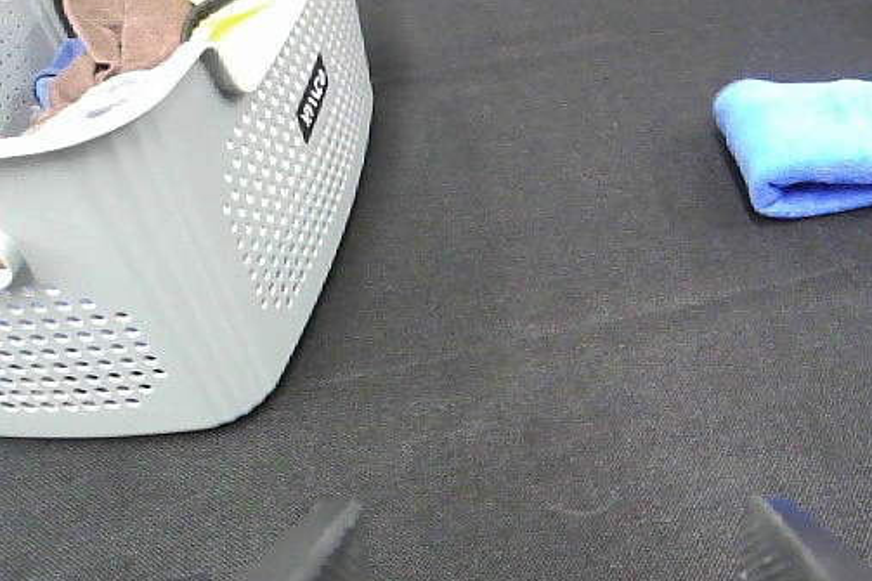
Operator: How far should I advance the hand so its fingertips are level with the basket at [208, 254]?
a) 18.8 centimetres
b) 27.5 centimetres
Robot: b
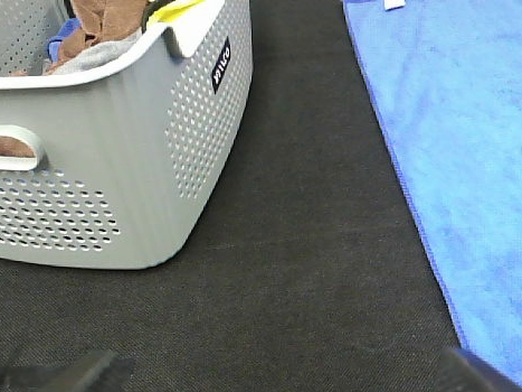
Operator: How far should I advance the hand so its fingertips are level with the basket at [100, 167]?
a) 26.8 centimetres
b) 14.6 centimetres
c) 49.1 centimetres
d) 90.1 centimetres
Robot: a
